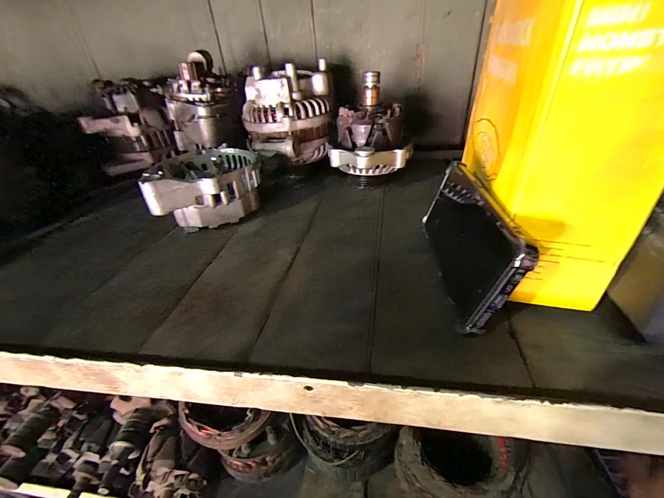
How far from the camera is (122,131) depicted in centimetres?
46.3

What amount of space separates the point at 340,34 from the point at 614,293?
514 millimetres

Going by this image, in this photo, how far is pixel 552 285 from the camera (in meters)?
0.218

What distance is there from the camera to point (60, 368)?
8.32 inches

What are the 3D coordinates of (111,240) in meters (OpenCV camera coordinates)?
(-0.393, -0.015, 0.539)

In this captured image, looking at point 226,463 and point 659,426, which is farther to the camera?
point 226,463

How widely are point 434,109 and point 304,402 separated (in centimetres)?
52.5

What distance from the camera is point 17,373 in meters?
0.226

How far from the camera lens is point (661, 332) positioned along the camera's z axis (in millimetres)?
172

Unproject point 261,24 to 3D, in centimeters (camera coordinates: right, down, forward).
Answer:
(-12.0, -38.2, 51.4)

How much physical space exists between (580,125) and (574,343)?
142mm

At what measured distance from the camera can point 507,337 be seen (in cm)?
21.2

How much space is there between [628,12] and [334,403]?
24.6 cm

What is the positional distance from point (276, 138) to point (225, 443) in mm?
402

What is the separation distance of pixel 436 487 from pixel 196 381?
0.306 meters

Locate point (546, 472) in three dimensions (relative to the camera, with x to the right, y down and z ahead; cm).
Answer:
(28.3, 29.6, 39.9)

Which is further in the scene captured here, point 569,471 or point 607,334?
point 569,471

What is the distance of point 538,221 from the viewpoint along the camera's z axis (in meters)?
0.198

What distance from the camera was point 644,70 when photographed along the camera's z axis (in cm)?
14.3

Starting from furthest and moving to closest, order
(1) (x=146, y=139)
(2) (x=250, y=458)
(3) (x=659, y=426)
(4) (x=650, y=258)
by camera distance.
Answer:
(1) (x=146, y=139)
(2) (x=250, y=458)
(4) (x=650, y=258)
(3) (x=659, y=426)

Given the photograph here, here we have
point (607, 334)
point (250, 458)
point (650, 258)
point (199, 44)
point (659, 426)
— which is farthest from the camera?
point (199, 44)

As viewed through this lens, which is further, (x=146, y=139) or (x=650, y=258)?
(x=146, y=139)

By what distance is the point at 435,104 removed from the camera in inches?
20.89
